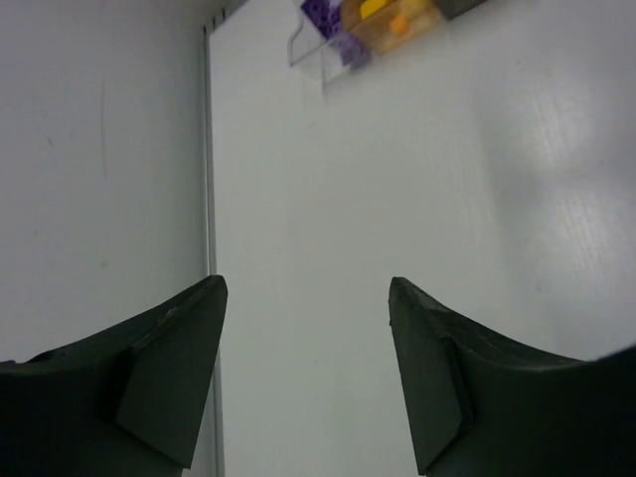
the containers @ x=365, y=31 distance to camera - 41.5cm
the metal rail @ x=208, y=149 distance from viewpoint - 67.8cm
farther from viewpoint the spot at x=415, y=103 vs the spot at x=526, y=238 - the spot at x=415, y=103
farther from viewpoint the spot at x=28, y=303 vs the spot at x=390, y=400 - the spot at x=28, y=303
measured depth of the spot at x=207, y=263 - 65.2cm
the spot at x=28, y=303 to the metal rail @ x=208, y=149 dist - 35.5cm
